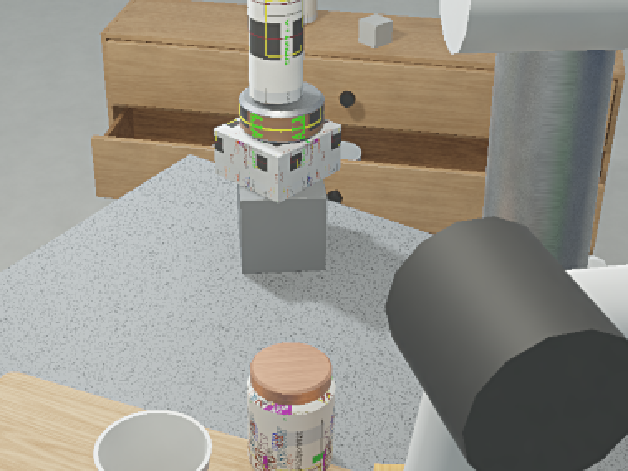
The camera sees the can near (284, 118) at a depth of 1.074m.
Comparing how far the spot at pixel (428, 264) and the box near (275, 161) are from the camera, the nearer is the spot at pixel (428, 264).
Depth comparison of the spot at pixel (439, 412) and the cup near (154, 463): the farther is the cup near (154, 463).
The camera sees the spot at pixel (398, 456) at a depth of 0.922m.
The depth of the spot at pixel (264, 388) is 0.845m.
From where the picture was taken, the spot at pixel (256, 67) is about 1.066m away.
The distance from the camera to the spot at pixel (570, 347) is 0.383m.
